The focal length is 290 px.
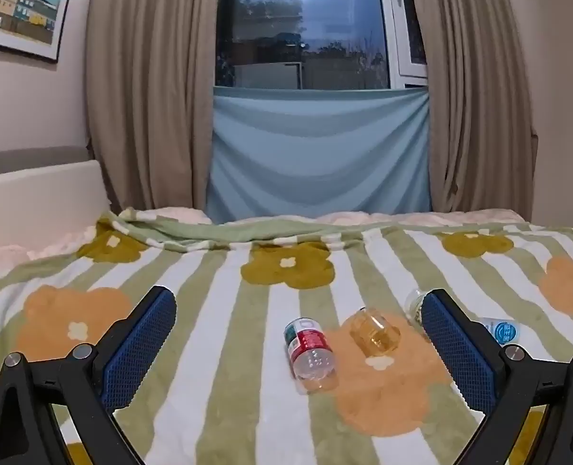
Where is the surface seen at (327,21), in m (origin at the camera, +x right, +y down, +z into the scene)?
(0.182, -0.955, 1.082)

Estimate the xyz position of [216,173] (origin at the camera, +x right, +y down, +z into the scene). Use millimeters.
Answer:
(-313, -256, 1264)

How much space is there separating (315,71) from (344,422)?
1.30m

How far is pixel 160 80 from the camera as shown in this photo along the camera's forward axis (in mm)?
971

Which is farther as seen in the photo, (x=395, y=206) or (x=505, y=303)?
(x=395, y=206)

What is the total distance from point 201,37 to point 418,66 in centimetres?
97.9

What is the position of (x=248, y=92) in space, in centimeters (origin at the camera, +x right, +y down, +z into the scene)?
(-16.7, -60.3, 116.6)

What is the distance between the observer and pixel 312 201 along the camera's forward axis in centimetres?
134.0

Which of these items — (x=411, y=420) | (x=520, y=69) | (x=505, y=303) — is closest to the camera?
(x=411, y=420)

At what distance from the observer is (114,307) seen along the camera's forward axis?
54.2 cm

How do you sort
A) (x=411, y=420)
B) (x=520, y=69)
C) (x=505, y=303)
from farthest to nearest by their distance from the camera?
(x=520, y=69)
(x=505, y=303)
(x=411, y=420)

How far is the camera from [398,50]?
1.10m

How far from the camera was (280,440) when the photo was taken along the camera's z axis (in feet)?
0.92

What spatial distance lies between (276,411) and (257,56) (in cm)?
131.8

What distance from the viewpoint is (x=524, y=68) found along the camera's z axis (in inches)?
33.91

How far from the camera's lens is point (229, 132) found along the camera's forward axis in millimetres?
1206

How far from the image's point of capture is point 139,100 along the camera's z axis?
3.279 feet

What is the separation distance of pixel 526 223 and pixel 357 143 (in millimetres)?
820

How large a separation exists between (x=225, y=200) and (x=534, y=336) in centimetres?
122.8

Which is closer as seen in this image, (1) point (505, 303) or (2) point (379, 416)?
(2) point (379, 416)

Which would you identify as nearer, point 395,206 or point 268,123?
point 268,123

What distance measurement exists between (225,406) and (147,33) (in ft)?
4.18

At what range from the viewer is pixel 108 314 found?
20.27 inches
